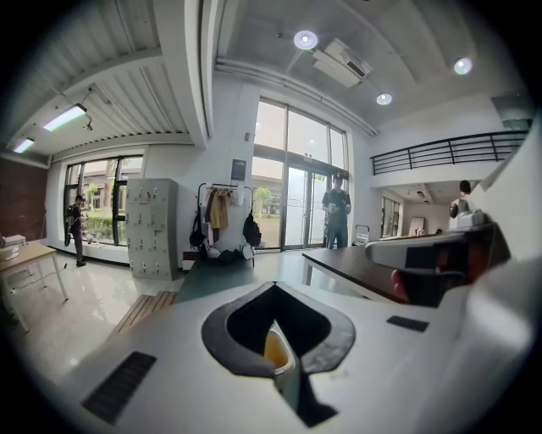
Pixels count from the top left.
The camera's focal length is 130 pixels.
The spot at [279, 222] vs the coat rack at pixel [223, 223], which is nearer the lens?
the coat rack at pixel [223, 223]
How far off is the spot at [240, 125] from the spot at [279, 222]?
2.63 m
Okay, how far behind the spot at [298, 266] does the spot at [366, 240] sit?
1.22 m
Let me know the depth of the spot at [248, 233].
2.45 m
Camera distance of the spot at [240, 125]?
2.56 m
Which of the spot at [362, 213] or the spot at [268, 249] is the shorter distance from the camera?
the spot at [268, 249]
